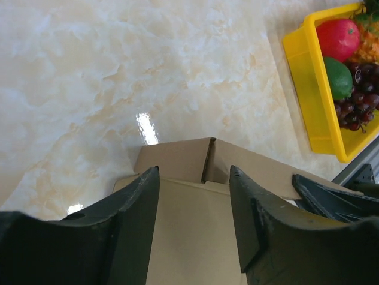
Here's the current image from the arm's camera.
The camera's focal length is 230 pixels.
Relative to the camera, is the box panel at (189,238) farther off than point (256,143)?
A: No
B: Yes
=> A
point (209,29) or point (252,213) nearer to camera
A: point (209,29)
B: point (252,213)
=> B
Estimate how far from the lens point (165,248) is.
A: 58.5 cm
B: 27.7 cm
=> B
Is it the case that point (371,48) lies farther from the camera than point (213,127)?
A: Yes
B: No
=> A
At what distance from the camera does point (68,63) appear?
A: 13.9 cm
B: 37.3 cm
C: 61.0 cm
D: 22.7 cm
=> D
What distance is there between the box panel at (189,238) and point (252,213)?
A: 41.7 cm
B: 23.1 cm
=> B
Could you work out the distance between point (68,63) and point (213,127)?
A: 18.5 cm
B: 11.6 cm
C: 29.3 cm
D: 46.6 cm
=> A
